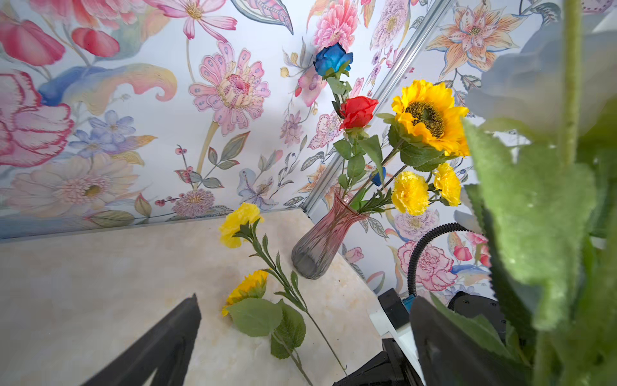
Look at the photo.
If the arm must stay on the far side of the bloom at [236, 93] from the yellow pompom flower at [410, 193], which side of the bloom at [236, 93] should it be on, right or left? Left.
Suppose the yellow pompom flower at [410, 193] gets packed so it sits right over the bloom at [236, 93]. In the photo, does the yellow pompom flower at [410, 193] move left or right? Left.
